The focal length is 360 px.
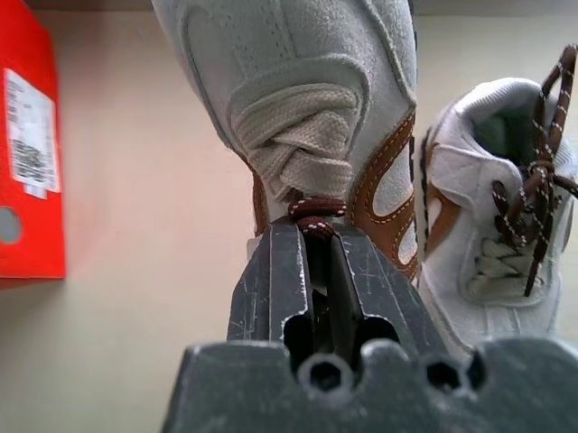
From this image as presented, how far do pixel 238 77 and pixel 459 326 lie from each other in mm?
165

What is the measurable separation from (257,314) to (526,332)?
0.595 feet

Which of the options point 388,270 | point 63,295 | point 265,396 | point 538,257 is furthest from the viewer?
point 63,295

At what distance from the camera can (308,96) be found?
8.4cm

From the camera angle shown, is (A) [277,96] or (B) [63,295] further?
(B) [63,295]

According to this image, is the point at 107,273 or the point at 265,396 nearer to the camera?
the point at 265,396

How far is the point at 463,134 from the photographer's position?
0.574 feet

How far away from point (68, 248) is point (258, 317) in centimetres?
19.3

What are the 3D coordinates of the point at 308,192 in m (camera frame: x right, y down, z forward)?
(0.006, -0.006, 0.091)

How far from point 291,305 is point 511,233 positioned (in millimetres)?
145

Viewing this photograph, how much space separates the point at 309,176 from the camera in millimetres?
89

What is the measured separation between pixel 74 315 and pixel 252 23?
7.62 inches

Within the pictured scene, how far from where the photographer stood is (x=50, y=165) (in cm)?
20.6

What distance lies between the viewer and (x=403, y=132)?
3.96 inches

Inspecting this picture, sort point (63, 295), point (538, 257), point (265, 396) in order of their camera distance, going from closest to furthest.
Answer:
point (265, 396) < point (538, 257) < point (63, 295)

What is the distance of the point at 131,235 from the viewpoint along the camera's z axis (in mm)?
211

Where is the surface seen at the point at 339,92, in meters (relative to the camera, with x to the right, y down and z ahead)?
(0.013, -0.030, 0.085)

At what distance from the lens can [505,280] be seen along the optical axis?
0.174m

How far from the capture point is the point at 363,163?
0.098 metres

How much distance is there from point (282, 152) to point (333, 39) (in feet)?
0.093

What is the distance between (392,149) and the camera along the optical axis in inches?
3.96

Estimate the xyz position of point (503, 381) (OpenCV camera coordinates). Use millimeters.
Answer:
(29, 22, 47)

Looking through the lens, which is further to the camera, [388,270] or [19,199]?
[19,199]
